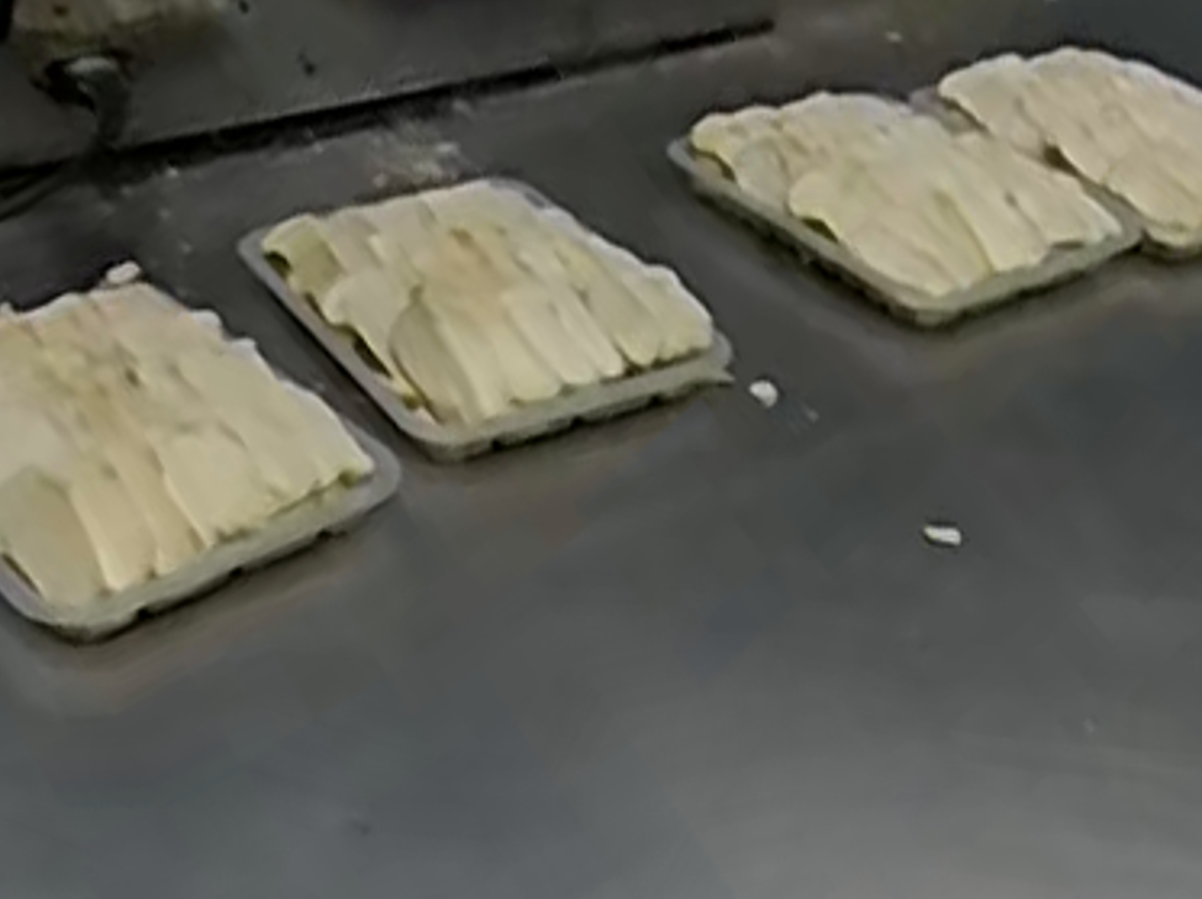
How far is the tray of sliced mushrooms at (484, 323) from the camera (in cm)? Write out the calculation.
Endpoints: (239, 246), (729, 382)
True size: about 20.3 cm
Size in the image = sqrt((729 - 239)^2 + (382 - 246)^2) = 509 px
Focal length: about 1790 px
Depth = focal length * true size / size in the image = 1790 * 20.3 / 509 = 71.4 cm
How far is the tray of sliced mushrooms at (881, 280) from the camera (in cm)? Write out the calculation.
Endpoints: (666, 157), (1139, 237)
True size: about 21.6 cm
Size in the image = sqrt((1139 - 666)^2 + (237 - 157)^2) = 480 px
Depth = focal length * true size / size in the image = 1790 * 21.6 / 480 = 80.5 cm
